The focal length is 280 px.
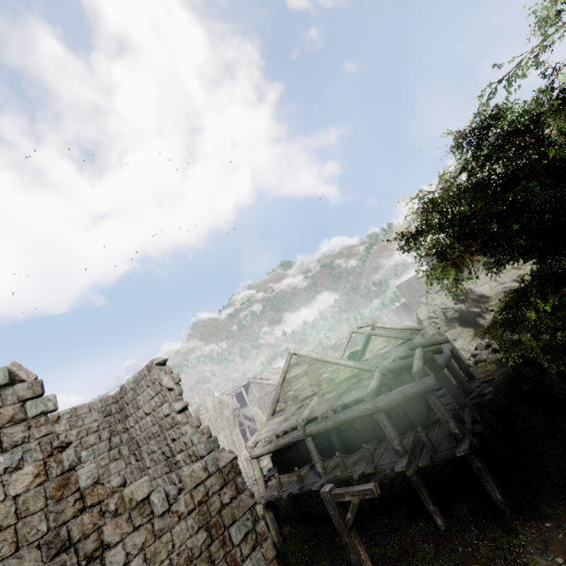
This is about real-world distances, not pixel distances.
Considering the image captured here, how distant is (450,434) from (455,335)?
2426cm

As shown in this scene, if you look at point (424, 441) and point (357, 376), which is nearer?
point (424, 441)

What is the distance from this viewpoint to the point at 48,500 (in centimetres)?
537

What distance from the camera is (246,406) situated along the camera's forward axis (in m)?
45.6

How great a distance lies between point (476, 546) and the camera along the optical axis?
923 centimetres

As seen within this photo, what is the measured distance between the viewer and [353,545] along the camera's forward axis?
6.39 m

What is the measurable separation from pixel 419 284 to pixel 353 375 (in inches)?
2518

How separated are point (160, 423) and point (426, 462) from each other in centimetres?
987

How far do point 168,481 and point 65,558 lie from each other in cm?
504

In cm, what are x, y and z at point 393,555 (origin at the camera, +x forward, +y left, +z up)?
(1075, -418, -1036)

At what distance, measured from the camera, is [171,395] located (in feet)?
32.1

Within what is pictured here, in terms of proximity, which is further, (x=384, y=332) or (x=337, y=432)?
(x=384, y=332)

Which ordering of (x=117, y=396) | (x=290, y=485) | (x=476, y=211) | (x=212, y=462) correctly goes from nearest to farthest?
(x=476, y=211), (x=212, y=462), (x=117, y=396), (x=290, y=485)

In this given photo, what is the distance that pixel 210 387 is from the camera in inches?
1363

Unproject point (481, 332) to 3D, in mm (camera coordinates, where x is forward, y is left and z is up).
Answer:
(10281, -7213, -1815)

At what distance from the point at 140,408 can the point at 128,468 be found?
8.19 ft

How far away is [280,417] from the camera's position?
701 inches

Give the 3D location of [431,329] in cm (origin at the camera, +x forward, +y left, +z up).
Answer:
(2478, -1297, -407)

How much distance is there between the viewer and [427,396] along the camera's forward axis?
1113 centimetres

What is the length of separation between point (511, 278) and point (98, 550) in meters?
34.9

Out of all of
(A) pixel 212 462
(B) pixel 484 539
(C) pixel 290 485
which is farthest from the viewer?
(C) pixel 290 485

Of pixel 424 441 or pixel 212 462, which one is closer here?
pixel 212 462

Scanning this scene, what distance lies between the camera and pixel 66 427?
10445 mm
